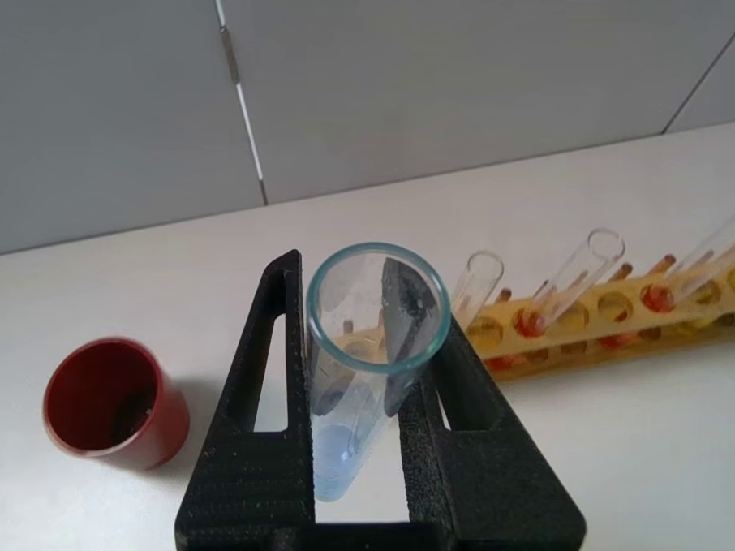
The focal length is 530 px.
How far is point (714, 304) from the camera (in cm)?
34.4
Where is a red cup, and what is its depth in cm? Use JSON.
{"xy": [113, 404], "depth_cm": 42.6}
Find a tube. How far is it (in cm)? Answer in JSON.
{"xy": [600, 252], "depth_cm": 25.5}
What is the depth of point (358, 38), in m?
0.372
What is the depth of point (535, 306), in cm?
33.2
